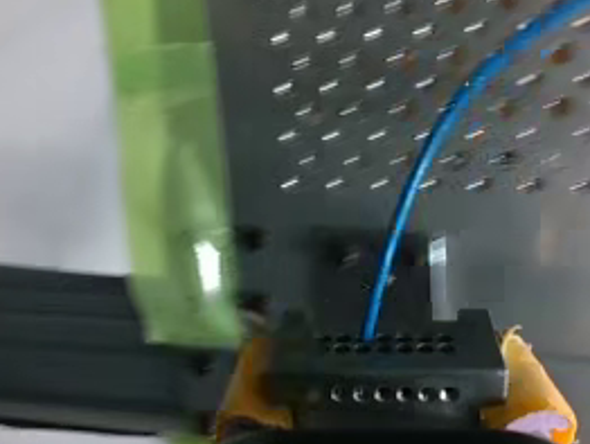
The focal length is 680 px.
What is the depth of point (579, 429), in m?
0.280
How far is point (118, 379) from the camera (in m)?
0.341
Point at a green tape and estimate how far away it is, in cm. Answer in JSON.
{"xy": [172, 203], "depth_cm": 30.4}
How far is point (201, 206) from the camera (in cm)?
30.2
